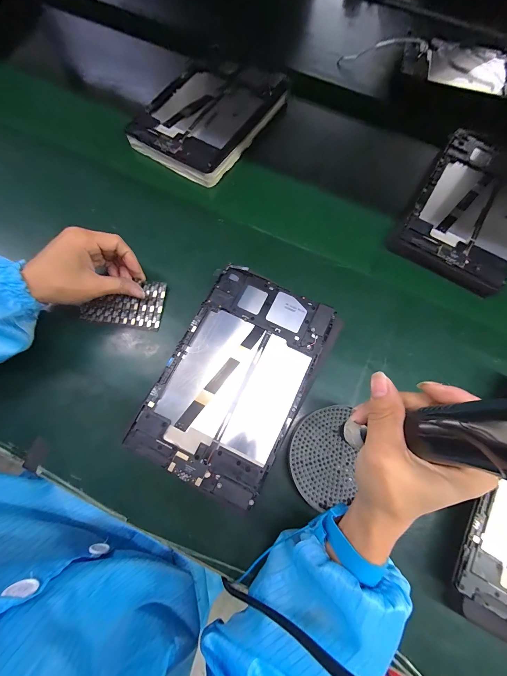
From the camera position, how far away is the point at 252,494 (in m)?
0.247

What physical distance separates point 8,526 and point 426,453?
1.166 feet

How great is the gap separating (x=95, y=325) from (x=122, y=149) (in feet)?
0.976

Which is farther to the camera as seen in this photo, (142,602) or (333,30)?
(333,30)

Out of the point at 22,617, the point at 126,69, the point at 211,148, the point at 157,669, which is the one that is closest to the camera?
the point at 22,617

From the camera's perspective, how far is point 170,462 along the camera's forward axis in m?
0.256

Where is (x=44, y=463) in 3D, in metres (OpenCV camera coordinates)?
(-0.229, 0.141, 0.275)

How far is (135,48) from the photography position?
54.0 centimetres

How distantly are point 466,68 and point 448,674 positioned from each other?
0.857 metres

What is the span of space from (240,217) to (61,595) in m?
0.432

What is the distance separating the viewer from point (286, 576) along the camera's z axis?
0.212m

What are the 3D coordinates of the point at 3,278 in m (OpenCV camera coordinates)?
(-0.238, -0.054, 0.255)

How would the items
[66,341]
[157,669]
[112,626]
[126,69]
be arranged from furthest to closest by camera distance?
[126,69] → [66,341] → [112,626] → [157,669]

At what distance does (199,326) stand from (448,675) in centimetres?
42.2

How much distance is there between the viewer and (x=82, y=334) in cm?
32.5

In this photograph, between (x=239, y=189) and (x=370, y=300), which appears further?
(x=239, y=189)

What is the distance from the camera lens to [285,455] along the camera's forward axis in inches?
10.90

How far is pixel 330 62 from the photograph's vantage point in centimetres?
71.5

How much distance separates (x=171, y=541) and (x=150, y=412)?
5.35 inches

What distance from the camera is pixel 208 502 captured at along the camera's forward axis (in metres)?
0.272

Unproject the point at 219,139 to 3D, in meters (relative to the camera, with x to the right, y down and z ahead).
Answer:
(-0.051, -0.289, 0.410)

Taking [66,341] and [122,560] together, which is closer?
[122,560]

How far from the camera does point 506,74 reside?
482 mm
